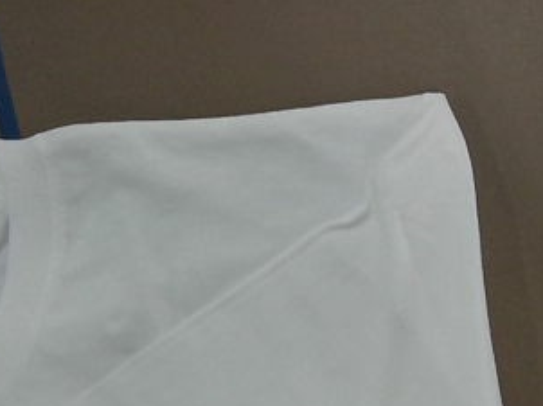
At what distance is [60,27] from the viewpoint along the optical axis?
1.320ft

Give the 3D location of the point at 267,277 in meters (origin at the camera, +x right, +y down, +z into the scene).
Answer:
(-0.002, 0.031, 0.351)

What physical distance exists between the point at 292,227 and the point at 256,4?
105 millimetres

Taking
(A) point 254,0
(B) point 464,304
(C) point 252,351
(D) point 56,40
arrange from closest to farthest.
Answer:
(B) point 464,304 → (C) point 252,351 → (A) point 254,0 → (D) point 56,40

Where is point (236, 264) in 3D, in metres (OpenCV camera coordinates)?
(-0.015, 0.026, 0.356)

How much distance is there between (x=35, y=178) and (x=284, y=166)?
4.66 inches

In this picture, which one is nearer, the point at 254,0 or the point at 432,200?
the point at 432,200

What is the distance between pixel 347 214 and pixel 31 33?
182 millimetres

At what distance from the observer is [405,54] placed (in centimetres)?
35.0

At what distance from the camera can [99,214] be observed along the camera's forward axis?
0.378 metres

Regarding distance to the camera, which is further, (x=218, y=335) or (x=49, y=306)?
(x=49, y=306)

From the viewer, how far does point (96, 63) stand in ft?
1.294

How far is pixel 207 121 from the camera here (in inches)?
14.59

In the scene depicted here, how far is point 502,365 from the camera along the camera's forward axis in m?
0.320

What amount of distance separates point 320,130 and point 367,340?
90 millimetres

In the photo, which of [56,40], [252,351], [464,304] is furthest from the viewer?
[56,40]

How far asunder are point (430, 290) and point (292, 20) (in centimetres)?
13.5

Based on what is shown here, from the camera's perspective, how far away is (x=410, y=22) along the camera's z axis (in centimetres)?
35.2

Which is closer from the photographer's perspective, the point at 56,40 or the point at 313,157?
the point at 313,157

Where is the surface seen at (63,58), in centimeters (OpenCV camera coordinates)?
(-9.8, -6.9, 39.9)

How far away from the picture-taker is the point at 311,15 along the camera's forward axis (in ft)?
1.202

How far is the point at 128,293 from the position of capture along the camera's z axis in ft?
1.210

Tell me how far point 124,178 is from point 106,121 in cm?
3.1
